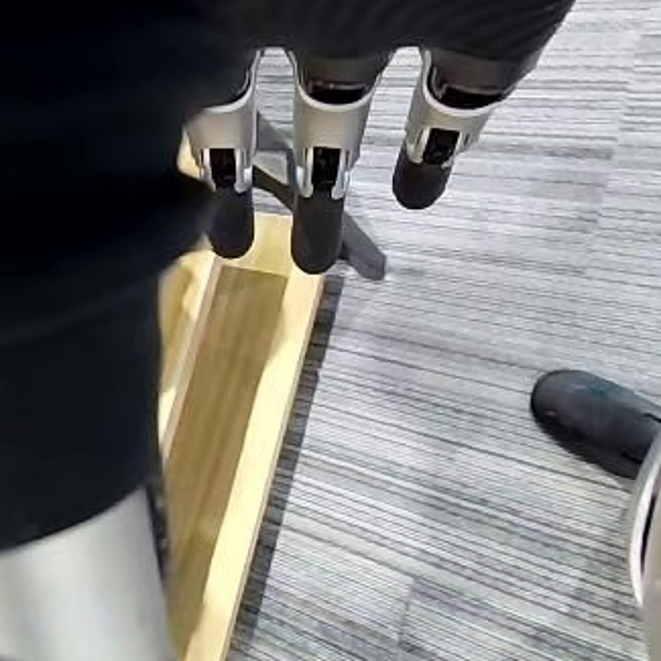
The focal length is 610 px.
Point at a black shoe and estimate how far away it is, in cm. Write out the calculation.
Location: (588, 413)
Endpoints: (574, 453), (610, 383)
Apparent span = sqrt((610 - 574)^2 + (453 - 383)^2) = 79 px
Physical span ≈ 6.7 cm
Depth = focal length * physical span / apparent span = 610 * 6.7 / 79 = 51.7 cm
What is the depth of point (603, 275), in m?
0.54
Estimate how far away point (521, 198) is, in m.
0.58
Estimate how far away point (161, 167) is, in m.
0.06
